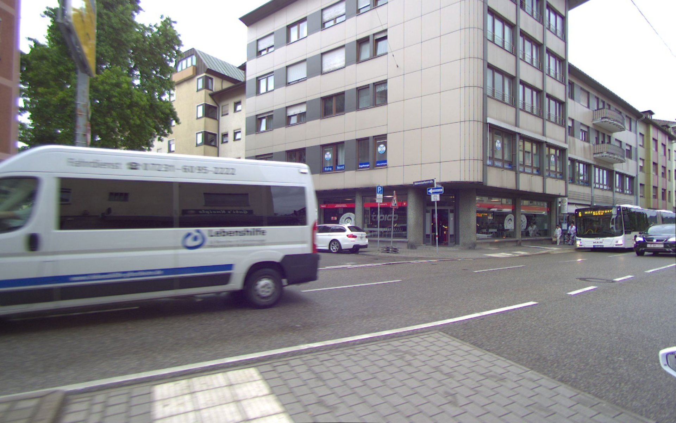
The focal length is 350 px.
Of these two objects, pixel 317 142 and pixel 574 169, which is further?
pixel 574 169

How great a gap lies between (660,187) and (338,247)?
6067 centimetres

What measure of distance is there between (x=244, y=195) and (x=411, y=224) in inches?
613

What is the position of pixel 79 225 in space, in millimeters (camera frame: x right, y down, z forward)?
(-3540, 147, 4696)

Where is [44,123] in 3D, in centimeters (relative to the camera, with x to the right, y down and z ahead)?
(-1855, -544, 2172)

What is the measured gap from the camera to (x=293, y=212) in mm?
6145

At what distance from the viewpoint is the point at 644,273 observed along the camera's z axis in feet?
31.9

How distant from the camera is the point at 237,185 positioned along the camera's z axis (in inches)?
221

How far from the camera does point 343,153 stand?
23.1 metres

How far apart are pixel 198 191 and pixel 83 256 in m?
1.70

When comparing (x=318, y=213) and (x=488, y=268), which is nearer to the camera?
(x=318, y=213)

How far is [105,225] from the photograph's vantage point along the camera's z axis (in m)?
4.73

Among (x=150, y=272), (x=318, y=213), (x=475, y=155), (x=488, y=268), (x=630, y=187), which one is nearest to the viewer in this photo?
(x=150, y=272)

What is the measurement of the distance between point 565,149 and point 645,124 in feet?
80.4

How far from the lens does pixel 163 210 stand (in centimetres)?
509

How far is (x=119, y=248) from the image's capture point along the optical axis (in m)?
4.82

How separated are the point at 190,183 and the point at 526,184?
21790 millimetres

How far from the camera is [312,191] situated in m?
6.29

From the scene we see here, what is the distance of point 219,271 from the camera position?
5442 mm

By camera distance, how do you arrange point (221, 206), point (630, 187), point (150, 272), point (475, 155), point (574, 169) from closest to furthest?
1. point (150, 272)
2. point (221, 206)
3. point (475, 155)
4. point (574, 169)
5. point (630, 187)

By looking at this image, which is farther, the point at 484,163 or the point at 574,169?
the point at 574,169

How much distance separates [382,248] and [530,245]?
10164 mm

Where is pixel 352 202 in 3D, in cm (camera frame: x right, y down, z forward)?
(78, -76, 2297)
